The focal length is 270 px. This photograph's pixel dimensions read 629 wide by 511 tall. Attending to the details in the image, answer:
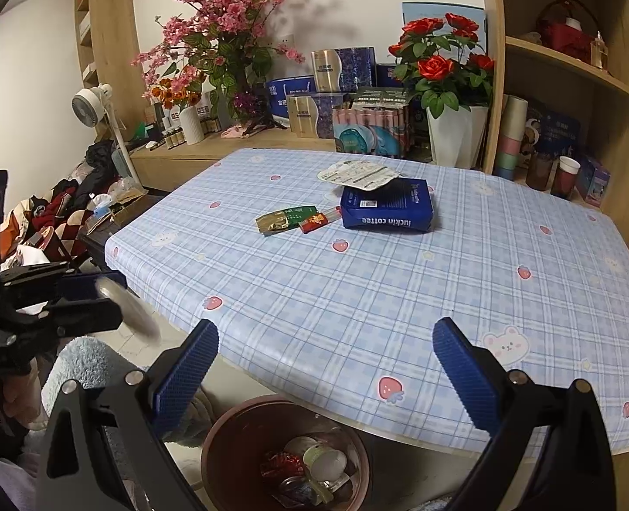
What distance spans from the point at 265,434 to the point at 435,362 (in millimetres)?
405

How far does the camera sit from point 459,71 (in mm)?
438

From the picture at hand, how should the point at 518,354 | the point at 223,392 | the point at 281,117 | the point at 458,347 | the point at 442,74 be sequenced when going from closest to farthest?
the point at 458,347 → the point at 518,354 → the point at 442,74 → the point at 223,392 → the point at 281,117

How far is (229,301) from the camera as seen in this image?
357mm

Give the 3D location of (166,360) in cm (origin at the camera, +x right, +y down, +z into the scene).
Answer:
(-5.2, 3.7, 7.9)

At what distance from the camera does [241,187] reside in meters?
0.622

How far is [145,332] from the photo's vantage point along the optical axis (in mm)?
132

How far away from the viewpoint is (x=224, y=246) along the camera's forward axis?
0.452 meters

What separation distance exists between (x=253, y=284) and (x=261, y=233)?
0.110 meters

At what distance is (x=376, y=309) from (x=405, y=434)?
0.513ft

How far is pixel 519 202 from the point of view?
0.451 metres

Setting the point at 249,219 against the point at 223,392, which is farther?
the point at 223,392

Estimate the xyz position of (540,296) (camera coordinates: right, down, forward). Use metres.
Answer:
(0.321, 0.062, 0.280)

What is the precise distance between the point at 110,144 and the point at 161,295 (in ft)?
5.808

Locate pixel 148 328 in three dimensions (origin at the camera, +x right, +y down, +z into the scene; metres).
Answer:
(-0.099, 0.044, 0.134)

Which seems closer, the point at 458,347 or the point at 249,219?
the point at 458,347

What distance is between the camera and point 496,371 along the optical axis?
0.068 m

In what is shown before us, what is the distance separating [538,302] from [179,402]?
40.9 cm

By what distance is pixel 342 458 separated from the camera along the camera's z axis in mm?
451

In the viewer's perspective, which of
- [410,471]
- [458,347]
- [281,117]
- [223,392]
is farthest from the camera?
[281,117]

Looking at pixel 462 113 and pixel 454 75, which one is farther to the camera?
pixel 462 113

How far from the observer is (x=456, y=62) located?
17.83 inches

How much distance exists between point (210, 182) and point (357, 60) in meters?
0.593
